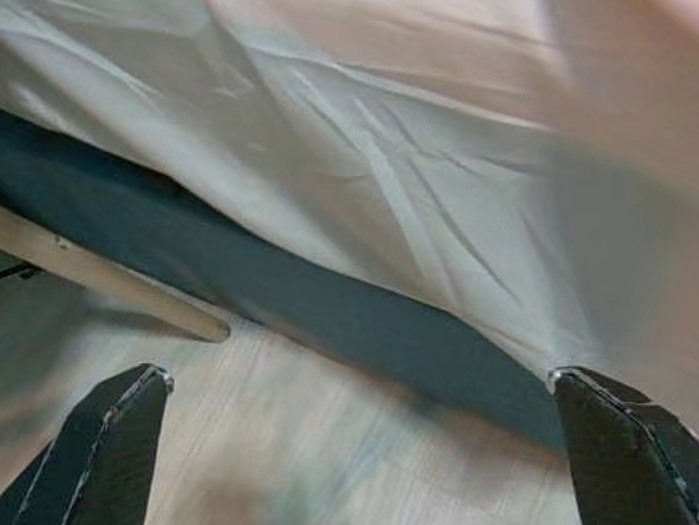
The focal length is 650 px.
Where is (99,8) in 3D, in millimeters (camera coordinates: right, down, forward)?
(-115, -117, 302)

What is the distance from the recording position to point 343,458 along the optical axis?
564 mm

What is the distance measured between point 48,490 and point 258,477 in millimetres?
515

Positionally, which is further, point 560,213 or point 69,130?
point 69,130

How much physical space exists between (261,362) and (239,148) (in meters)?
0.340

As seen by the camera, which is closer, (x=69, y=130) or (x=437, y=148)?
(x=437, y=148)

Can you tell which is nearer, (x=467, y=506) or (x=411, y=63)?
(x=411, y=63)

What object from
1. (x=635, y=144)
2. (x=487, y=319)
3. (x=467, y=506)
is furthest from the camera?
(x=467, y=506)

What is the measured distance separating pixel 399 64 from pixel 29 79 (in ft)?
0.759

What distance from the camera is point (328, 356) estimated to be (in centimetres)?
58.1

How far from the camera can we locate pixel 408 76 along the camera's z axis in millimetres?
241

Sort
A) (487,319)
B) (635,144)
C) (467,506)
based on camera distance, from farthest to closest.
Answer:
(467,506) > (487,319) > (635,144)

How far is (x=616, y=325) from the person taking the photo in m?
0.260

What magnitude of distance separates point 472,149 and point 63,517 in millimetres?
205

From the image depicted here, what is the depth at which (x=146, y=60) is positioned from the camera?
310mm

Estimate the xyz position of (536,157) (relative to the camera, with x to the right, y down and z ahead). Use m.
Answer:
(0.065, -0.036, 0.232)

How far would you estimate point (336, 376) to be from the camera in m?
0.604

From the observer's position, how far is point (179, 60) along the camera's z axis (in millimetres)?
298

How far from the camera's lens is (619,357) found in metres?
0.273

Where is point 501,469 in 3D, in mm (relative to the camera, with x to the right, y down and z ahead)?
(127, 173, 541)

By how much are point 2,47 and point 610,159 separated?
312 millimetres

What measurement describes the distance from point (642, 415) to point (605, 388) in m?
0.011

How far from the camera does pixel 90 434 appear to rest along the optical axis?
0.260ft
